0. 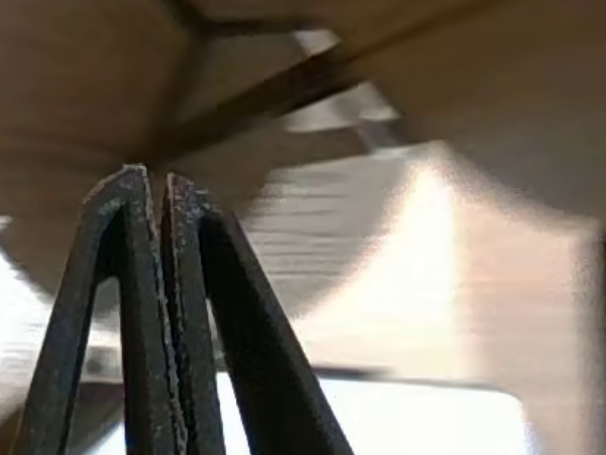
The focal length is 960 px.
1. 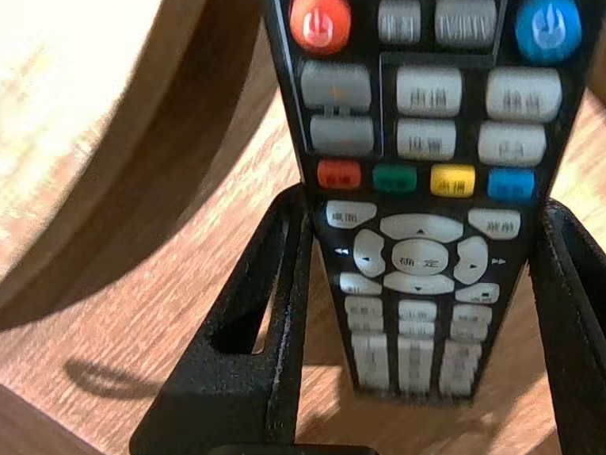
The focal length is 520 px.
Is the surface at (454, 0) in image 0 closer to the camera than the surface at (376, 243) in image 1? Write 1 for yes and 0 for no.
0
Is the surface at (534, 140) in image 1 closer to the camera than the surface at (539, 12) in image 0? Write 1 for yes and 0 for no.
1
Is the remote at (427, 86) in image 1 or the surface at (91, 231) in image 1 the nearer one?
The remote at (427, 86) in image 1
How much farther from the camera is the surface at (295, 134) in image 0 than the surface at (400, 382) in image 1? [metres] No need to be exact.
0.92m
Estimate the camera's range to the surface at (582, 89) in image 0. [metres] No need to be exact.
0.38m
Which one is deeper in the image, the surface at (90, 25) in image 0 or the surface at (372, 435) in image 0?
The surface at (90, 25) in image 0
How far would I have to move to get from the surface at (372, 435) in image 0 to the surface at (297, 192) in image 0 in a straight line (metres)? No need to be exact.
0.43m
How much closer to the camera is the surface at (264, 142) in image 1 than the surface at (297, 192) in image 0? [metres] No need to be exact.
0.89m
